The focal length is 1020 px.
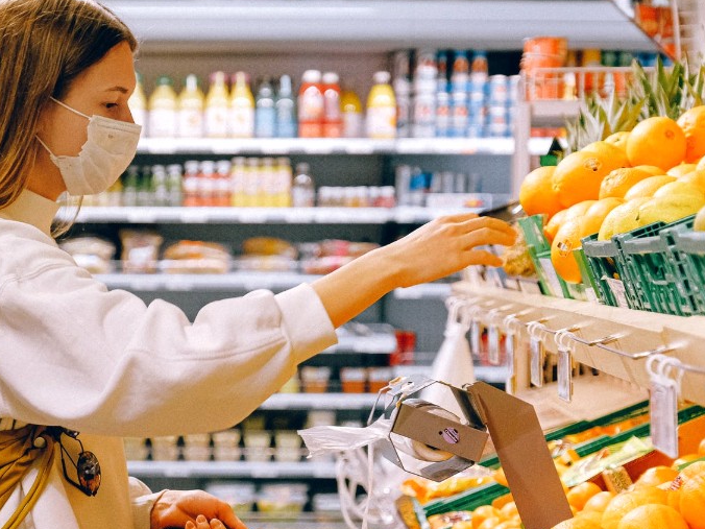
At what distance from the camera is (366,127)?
4686 millimetres

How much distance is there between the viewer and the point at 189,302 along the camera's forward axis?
510cm

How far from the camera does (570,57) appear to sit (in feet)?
15.6

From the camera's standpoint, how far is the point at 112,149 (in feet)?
4.29

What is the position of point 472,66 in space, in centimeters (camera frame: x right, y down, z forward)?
(55, -91, 476)

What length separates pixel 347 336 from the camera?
467 centimetres

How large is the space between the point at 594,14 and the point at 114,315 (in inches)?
159

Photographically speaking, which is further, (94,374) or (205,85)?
(205,85)

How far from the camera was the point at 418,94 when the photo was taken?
4623 millimetres

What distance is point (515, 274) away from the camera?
1831 millimetres

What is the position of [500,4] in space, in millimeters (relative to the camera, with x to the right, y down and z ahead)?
(646, -1147, 4591)

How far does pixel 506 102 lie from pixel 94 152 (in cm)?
360

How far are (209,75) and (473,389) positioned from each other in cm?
377

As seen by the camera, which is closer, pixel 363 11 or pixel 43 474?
pixel 43 474

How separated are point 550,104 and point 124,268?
86.4 inches

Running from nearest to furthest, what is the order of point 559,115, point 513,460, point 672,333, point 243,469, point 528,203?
point 672,333, point 513,460, point 528,203, point 559,115, point 243,469

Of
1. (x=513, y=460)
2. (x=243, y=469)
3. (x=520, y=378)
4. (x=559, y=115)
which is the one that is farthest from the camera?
(x=243, y=469)

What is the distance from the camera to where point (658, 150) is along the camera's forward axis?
1.61m

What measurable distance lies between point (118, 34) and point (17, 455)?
535 millimetres

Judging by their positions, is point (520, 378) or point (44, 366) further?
point (520, 378)

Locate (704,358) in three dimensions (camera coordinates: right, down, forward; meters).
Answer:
(0.27, 0.07, 0.83)

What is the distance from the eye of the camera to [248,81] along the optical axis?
16.0 feet

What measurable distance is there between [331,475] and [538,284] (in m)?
3.02
